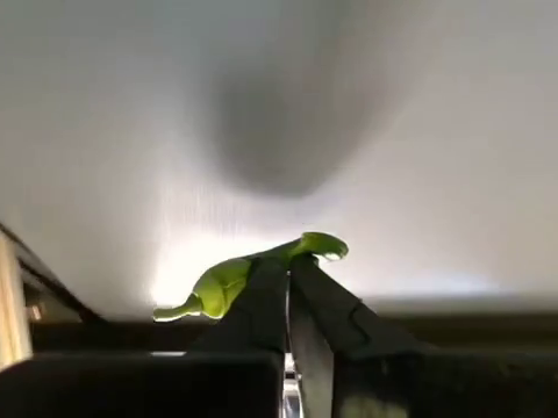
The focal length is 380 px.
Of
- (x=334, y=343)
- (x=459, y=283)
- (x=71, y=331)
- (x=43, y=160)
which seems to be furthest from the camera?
(x=71, y=331)

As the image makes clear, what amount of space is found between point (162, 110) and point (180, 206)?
36 mm

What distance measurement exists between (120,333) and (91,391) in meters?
0.18

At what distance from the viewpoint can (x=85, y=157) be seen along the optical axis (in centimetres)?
9.4

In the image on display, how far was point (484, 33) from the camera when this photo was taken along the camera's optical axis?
0.07 m

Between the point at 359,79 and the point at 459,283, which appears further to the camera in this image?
the point at 459,283

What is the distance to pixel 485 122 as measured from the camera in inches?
3.32

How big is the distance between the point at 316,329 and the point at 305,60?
0.05 metres

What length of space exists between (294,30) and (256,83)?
1.3cm

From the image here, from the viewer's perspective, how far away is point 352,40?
69mm

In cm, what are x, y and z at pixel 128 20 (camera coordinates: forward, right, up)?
(6.5, -2.7, 3.4)

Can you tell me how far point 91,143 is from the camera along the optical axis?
0.294ft

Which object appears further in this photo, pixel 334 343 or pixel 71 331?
pixel 71 331

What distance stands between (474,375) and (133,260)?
128 millimetres

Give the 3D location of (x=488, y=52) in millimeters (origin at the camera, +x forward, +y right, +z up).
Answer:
(71, 38, 28)

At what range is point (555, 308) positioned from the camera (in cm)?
16.7

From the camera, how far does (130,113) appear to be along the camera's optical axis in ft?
0.27

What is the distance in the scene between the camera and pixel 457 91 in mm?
78

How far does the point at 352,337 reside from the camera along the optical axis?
0.06m

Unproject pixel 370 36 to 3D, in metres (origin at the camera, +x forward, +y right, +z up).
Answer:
(0.068, 0.016, 0.031)

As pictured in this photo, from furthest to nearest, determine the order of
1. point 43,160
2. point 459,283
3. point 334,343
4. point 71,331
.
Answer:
point 71,331
point 459,283
point 43,160
point 334,343

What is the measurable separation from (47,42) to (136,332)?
0.529 ft

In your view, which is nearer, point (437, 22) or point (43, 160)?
point (437, 22)
